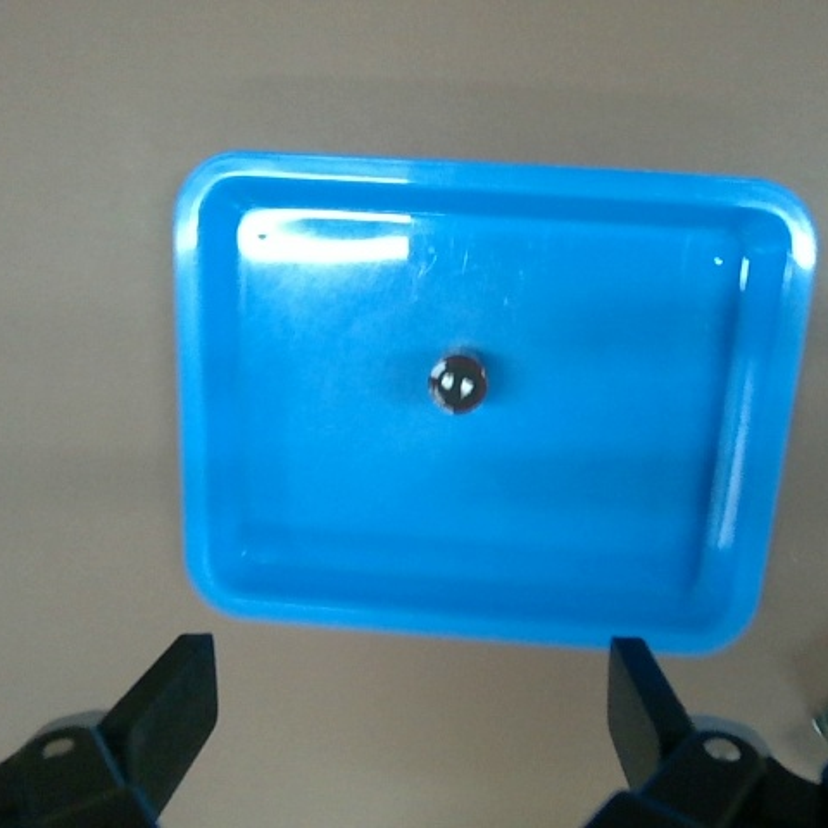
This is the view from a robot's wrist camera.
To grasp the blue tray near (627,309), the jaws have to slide right.
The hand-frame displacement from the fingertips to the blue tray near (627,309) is 0.108 m right, 0.106 m up and 0.224 m forward.
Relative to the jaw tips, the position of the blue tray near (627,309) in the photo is higher.
